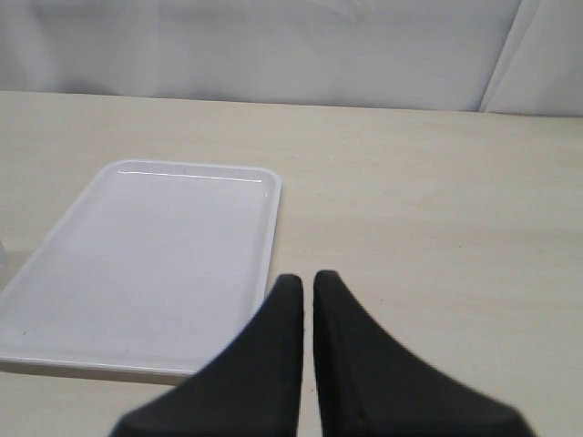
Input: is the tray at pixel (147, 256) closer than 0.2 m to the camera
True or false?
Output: False.
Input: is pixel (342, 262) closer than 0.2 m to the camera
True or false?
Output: False.
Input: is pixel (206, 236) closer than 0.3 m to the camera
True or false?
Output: False.
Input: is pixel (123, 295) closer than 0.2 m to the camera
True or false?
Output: False.
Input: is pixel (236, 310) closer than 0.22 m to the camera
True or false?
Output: False.
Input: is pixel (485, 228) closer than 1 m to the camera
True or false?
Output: True.
